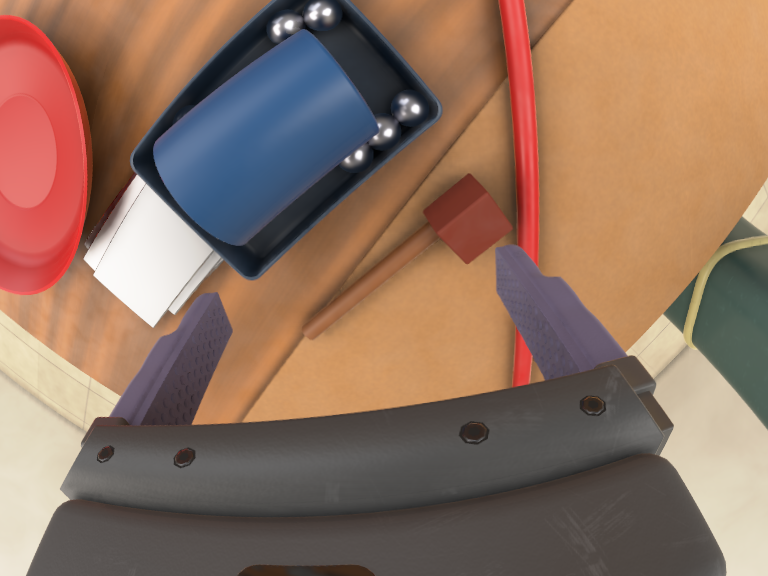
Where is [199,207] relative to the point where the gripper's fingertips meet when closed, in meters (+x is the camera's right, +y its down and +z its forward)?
(-0.087, -0.044, 0.037)

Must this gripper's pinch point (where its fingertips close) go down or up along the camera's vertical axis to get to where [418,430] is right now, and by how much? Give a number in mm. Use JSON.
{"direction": "down", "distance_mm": 22}

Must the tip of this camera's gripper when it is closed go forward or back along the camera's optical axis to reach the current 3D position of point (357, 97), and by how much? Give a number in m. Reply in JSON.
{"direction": "forward", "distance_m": 0.031}

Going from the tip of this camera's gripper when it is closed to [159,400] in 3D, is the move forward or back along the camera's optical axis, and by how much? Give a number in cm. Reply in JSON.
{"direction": "back", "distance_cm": 5.5}

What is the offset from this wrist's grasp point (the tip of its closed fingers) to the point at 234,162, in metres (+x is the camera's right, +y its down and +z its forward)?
(-0.065, -0.065, 0.031)

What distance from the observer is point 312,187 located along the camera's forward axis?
0.278m

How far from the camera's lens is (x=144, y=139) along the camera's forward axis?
21.5 cm

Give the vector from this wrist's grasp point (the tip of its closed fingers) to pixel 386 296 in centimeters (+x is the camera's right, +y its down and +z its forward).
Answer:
(1.3, 0.6, 17.8)

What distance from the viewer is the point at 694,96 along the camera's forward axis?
0.243 metres

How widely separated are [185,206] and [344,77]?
10.6 cm

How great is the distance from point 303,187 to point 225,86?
75mm

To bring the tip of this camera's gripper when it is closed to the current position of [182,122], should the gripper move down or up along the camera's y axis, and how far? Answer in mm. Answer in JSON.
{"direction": "up", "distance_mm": 94}

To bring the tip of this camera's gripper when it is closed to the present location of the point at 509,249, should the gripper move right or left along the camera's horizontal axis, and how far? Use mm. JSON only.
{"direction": "right", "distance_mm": 58}

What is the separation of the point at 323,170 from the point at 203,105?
79mm

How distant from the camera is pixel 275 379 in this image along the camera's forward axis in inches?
14.61

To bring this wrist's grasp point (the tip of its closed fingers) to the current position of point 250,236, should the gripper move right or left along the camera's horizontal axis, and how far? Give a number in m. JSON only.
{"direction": "left", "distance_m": 0.071}

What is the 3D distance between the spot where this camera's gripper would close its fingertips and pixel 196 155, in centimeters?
11.4

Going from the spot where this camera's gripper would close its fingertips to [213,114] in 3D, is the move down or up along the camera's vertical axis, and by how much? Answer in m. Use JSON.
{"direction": "up", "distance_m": 0.092}

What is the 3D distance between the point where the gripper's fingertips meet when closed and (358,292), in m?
0.157

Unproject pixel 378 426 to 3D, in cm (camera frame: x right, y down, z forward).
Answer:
(-0.1, 2.3, 6.2)
